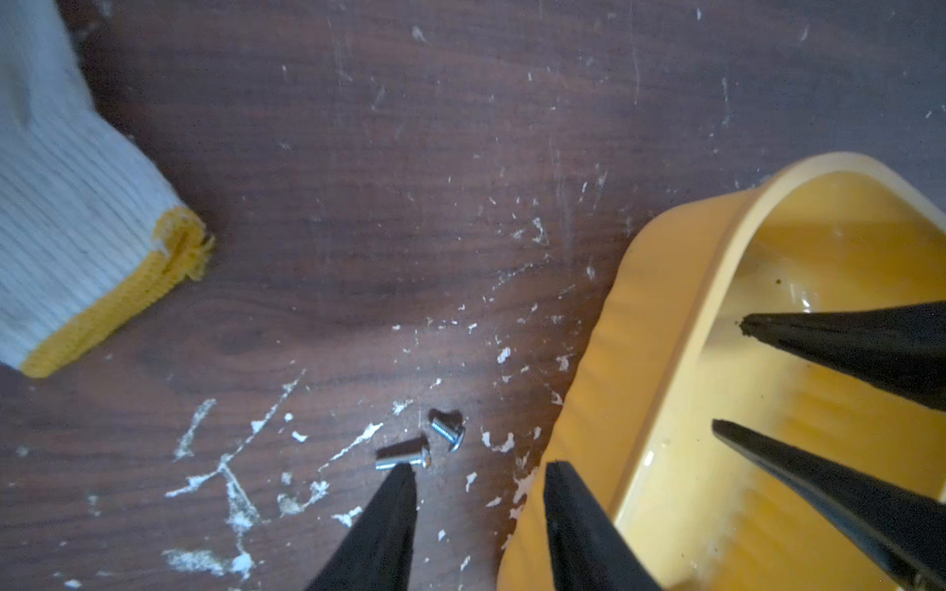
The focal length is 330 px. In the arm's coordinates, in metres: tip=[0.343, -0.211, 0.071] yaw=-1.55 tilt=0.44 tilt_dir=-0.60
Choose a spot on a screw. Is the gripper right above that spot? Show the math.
Screw: pixel (451, 434)
Spot straight below the gripper: (443, 395)
Gap right in the image: about 0.003 m
Gap up in the image: about -0.015 m
Image right, in the arm's axes = (cos(yaw), sin(yaw)) = (cos(-1.55), sin(-1.55)) = (0.021, -1.000)
Image up, in the arm's axes = (-sin(yaw), cos(yaw)) = (1.000, 0.021)
Move = gap right * image right + gap up * image up = 0.003 * (0.021, -1.000) + (-0.015) * (1.000, 0.021) = (-0.015, -0.003) m
Target = tip + move = (0.343, -0.211) + (-0.015, -0.003) = (0.328, -0.214) m
Length of the move = sqrt((-0.015)^2 + (-0.003)^2) = 0.015 m
Lined up (within 0.02 m)? 0.015 < 0.02, so yes
